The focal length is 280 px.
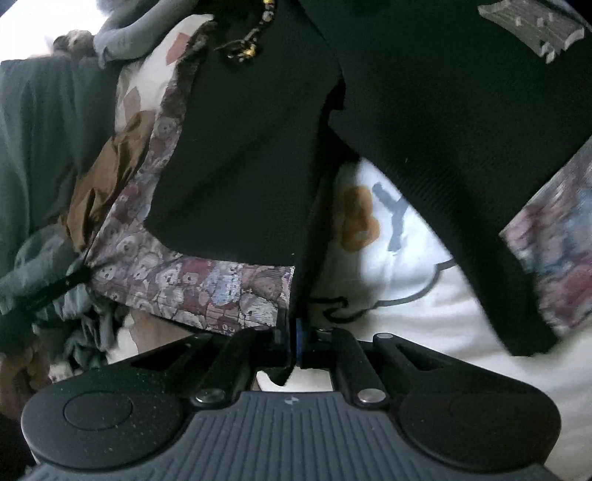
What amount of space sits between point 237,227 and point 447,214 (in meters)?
0.182

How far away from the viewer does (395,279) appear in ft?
0.565

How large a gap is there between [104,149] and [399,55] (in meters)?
0.570

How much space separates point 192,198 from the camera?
0.981 ft

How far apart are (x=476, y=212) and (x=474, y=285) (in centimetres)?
4.5

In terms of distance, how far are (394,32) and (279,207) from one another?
0.209m

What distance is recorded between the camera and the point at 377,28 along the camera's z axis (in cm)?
20.0

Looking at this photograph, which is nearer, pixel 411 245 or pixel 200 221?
pixel 411 245

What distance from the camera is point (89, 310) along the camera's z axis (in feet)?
1.104

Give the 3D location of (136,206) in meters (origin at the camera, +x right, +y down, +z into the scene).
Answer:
(-0.221, -0.063, 0.337)

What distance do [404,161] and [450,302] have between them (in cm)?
9.8

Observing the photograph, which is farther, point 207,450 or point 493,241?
point 493,241

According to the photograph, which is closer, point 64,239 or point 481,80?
point 481,80

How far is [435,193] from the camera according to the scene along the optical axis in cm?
15.6

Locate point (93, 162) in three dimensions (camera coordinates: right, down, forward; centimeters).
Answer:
(-48.3, -21.4, 50.6)

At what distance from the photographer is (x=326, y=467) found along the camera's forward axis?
38 mm

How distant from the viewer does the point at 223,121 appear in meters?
0.313

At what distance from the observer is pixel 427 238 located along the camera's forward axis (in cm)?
16.3

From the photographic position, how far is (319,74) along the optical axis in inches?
9.12

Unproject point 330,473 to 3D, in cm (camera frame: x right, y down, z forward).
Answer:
(0.7, 4.0, 3.7)

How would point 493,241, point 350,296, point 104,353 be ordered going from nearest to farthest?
point 493,241 → point 350,296 → point 104,353

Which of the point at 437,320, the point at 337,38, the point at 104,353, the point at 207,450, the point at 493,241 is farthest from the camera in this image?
the point at 104,353

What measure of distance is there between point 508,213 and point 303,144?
0.558ft
